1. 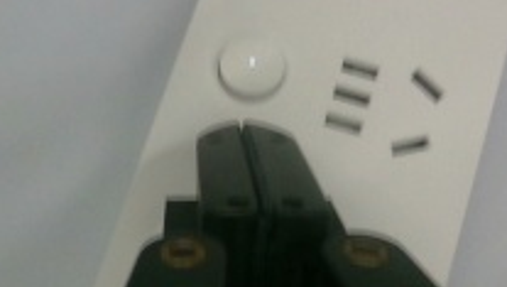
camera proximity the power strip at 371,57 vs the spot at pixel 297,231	spot at pixel 297,231
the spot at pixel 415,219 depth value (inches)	4.5
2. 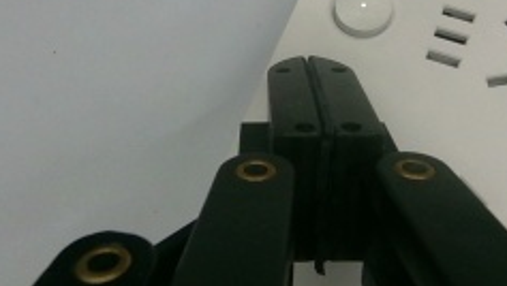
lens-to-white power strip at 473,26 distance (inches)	4.5
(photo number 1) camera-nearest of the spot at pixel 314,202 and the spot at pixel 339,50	spot at pixel 314,202
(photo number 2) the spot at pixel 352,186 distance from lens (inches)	3.2
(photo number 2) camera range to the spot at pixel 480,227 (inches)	2.4
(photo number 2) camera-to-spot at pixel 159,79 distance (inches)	6.3
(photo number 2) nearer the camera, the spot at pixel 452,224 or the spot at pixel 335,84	spot at pixel 452,224
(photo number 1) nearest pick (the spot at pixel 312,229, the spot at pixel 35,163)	spot at pixel 312,229
